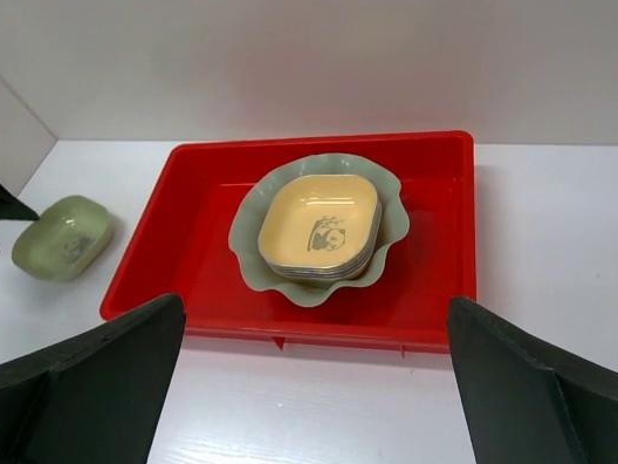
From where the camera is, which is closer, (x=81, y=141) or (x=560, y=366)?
(x=560, y=366)

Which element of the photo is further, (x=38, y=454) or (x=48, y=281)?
(x=48, y=281)

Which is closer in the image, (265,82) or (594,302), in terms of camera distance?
(594,302)

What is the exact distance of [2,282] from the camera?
0.74 m

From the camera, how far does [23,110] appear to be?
0.87 m

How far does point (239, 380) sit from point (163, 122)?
47.7 centimetres

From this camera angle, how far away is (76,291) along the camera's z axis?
2.261ft

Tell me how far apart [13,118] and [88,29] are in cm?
29.4

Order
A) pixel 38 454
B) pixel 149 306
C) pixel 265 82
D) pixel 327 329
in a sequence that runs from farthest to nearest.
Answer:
pixel 265 82 → pixel 327 329 → pixel 149 306 → pixel 38 454

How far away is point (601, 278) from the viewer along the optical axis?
50.4 cm

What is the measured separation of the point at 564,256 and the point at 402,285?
196 millimetres

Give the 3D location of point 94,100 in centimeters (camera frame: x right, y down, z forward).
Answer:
(-36.5, -22.4, 80.3)

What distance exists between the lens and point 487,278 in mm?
539

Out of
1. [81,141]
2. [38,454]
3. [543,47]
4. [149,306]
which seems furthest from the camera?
[81,141]

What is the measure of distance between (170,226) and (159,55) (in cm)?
24.8

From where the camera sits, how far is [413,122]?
2.164 feet

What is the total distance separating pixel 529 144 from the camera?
639mm

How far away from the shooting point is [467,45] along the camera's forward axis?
540 millimetres

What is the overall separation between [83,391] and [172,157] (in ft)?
2.07

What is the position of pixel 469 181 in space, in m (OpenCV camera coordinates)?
(0.189, -0.060, 0.532)

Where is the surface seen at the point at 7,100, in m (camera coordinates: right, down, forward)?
(-0.534, -0.233, 0.840)

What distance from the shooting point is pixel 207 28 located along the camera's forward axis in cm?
61.8

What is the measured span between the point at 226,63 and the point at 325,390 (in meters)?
0.46
